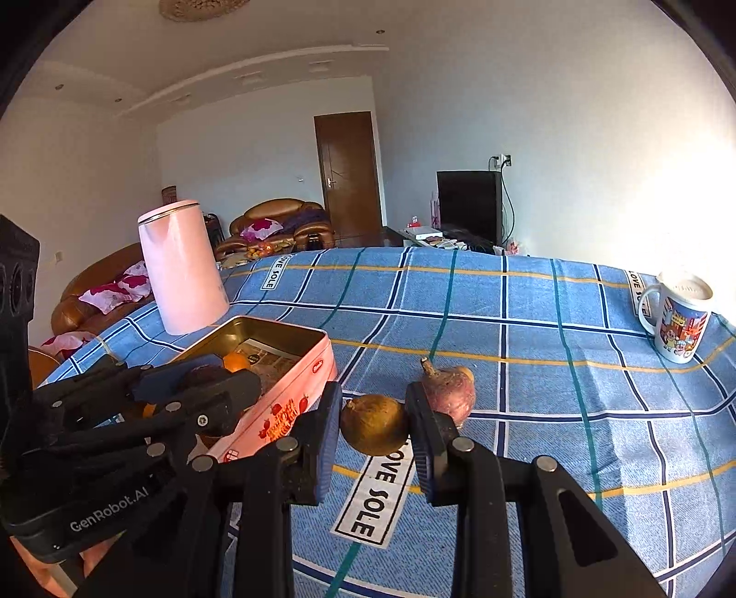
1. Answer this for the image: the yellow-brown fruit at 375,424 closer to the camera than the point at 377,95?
yes
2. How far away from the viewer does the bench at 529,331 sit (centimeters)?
about 30.6 cm
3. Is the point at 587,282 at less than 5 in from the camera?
no
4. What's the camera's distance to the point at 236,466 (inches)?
about 2.7 in
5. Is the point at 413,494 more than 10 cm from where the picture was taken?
yes
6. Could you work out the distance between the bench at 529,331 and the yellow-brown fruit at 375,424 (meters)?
about 0.282 m
